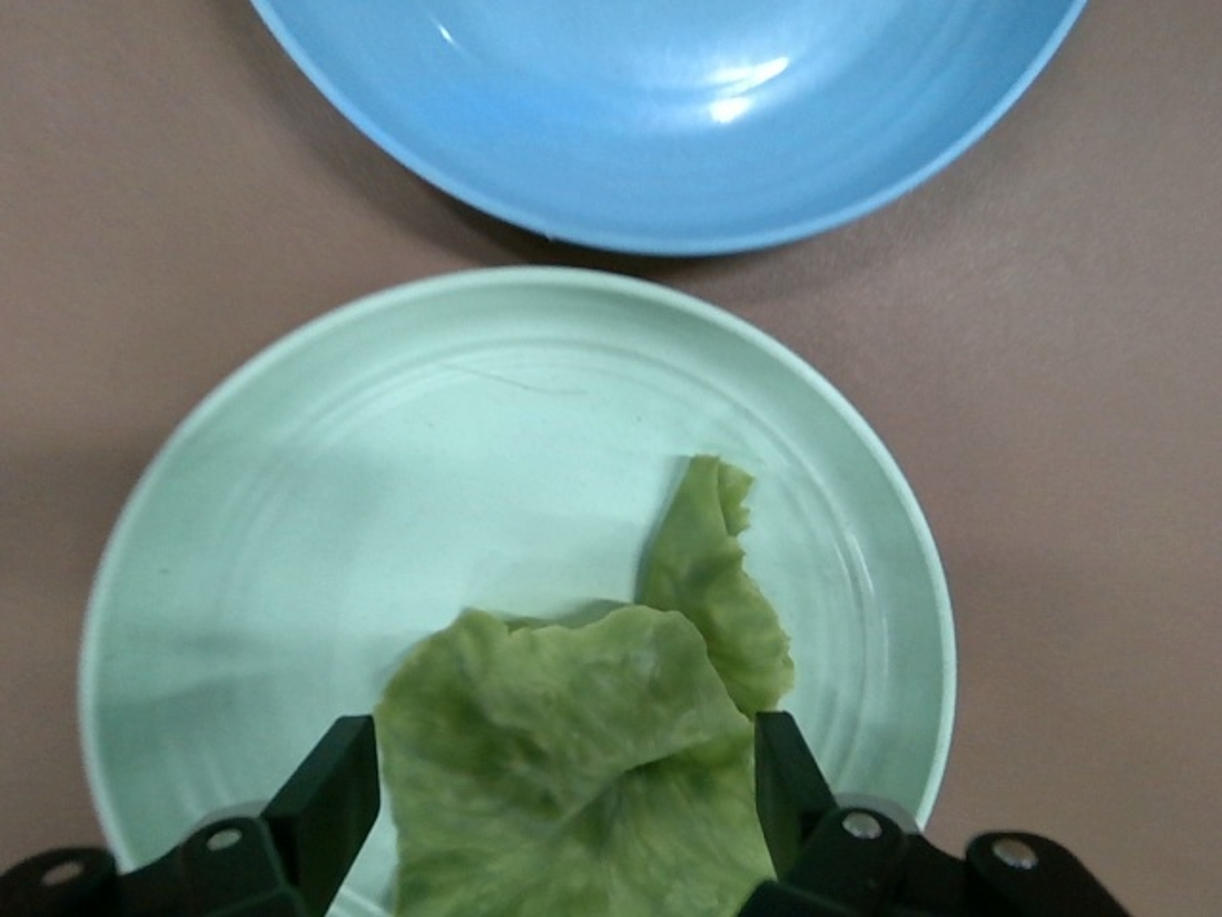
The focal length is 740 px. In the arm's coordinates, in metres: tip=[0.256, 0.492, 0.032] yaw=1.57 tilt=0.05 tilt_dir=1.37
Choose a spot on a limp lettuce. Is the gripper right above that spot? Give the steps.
Limp lettuce: at (566, 765)
Going straight down, the gripper lands at: (567, 680)
Gap right in the image: about -0.001 m
Gap up in the image: about -0.021 m
Image right, in the arm's axes = (cos(yaw), sin(yaw)) = (cos(1.57), sin(1.57)) = (0.001, 1.000)
Image up, in the arm's axes = (-sin(yaw), cos(yaw)) = (-1.000, 0.001)
Move = gap right * image right + gap up * image up = -0.001 * (0.001, 1.000) + (-0.021) * (-1.000, 0.001) = (0.021, -0.001) m
New position = tip + move = (0.256, 0.492) + (0.021, -0.001) = (0.277, 0.491) m
Distance to move = sqrt(0.021^2 + (-0.001)^2) = 0.021 m
Lined up (within 0.02 m)? 0.021 >= 0.02, so no
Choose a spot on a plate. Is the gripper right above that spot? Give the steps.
Plate: at (472, 438)
Going straight down, the gripper lands at: (567, 680)
Gap right in the image: about -0.024 m
Gap up in the image: about 0.061 m
Image right, in the arm's axes = (cos(yaw), sin(yaw)) = (cos(1.57), sin(1.57)) = (0.001, 1.000)
Image up, in the arm's axes = (-sin(yaw), cos(yaw)) = (-1.000, 0.001)
Move = gap right * image right + gap up * image up = -0.024 * (0.001, 1.000) + 0.061 * (-1.000, 0.001) = (-0.061, -0.024) m
New position = tip + move = (0.256, 0.492) + (-0.061, -0.024) = (0.195, 0.468) m
Distance to move = sqrt((-0.061)^2 + (-0.024)^2) = 0.066 m
Lined up (within 0.02 m)? 0.066 >= 0.02, so no
